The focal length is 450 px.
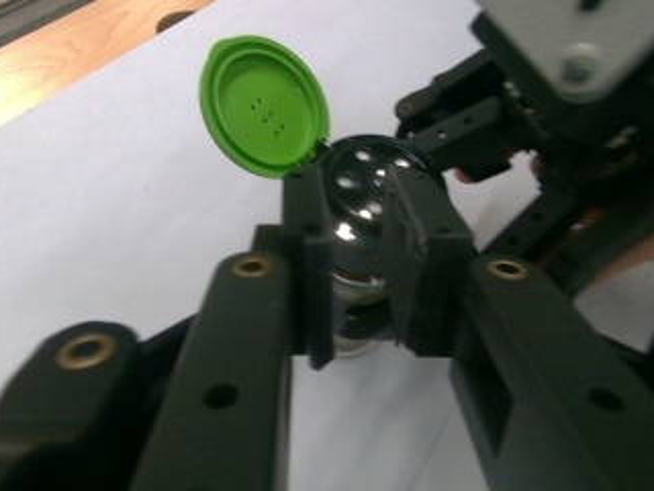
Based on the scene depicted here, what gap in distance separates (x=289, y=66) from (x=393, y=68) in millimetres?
214

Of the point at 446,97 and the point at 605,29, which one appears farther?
the point at 446,97

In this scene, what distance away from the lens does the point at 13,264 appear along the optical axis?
0.22 m

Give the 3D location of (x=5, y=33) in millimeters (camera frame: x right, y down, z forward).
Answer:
(-923, -606, 1258)

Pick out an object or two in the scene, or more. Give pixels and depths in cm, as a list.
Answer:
- green lid (266, 103): 12.6 cm

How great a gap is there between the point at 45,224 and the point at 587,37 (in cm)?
24.7

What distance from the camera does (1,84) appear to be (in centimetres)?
30.8

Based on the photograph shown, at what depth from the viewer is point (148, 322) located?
0.678 feet

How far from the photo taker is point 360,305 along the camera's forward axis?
15.5 cm

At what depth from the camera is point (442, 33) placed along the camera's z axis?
346 mm

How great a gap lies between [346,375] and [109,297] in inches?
4.68

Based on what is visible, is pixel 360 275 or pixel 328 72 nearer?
pixel 360 275

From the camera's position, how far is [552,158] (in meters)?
0.13

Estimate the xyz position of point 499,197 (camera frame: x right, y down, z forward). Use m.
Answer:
(0.102, -0.028, 0.263)

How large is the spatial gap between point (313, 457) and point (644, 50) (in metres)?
0.17

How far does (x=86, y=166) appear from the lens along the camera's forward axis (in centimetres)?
25.2

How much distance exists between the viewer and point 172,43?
1.031 ft

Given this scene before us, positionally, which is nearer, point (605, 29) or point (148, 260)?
point (605, 29)
